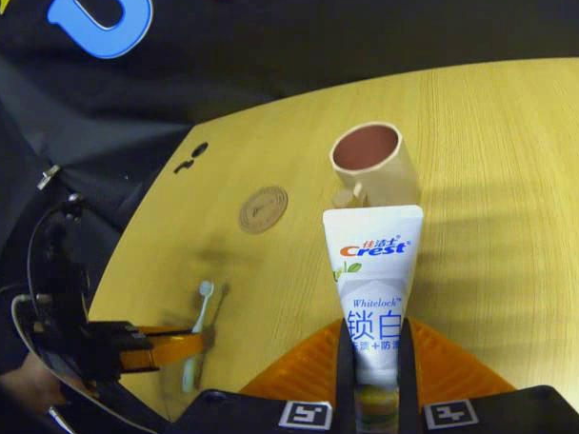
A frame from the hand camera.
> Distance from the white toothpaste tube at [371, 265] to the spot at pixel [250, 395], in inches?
Best guess: 3.1 in.
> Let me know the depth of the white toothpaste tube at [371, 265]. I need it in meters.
0.127 m or so.
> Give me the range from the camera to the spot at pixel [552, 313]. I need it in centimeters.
That's 17.9 cm.
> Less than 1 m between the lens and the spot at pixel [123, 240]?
Yes
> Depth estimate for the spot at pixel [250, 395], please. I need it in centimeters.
Its depth is about 8.0 cm.
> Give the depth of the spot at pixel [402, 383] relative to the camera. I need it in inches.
Somewhere near 3.4 in.
